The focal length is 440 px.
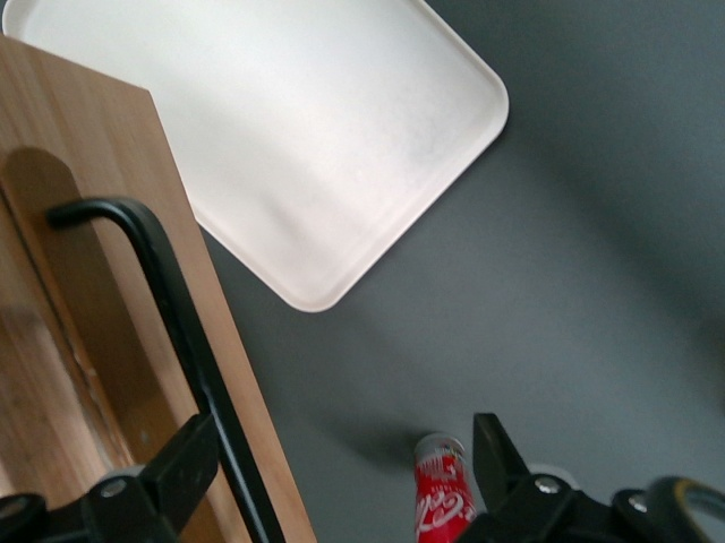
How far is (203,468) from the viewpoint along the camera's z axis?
0.13 meters

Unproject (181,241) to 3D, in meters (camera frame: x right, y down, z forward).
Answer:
(-0.095, -0.016, 0.223)

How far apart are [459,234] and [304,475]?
306 mm

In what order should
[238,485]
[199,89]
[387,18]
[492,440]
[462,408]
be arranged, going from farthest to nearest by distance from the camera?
[462,408]
[199,89]
[387,18]
[238,485]
[492,440]

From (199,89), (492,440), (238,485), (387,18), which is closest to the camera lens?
(492,440)

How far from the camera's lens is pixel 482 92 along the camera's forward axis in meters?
0.36

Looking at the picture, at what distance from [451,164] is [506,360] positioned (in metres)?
0.19

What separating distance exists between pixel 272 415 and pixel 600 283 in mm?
347

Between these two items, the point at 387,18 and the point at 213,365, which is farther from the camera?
the point at 387,18

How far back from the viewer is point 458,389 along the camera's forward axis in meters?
0.43

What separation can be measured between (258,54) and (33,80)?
0.806ft

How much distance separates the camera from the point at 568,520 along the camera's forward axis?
0.09m

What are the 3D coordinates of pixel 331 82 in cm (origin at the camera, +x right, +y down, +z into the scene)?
(-3.1, -16.2, 37.1)

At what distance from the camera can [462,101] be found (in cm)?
36.5

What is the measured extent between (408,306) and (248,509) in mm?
277

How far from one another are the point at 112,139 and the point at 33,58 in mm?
39

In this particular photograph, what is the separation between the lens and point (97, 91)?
18.9 centimetres

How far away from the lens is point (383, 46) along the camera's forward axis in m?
0.36

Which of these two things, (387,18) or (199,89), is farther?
(199,89)

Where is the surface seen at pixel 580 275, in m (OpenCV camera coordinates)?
(0.192, 0.003, 0.392)

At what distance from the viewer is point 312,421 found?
17.85 inches

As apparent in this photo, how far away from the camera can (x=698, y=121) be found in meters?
0.35

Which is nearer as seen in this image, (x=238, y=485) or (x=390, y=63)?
(x=238, y=485)
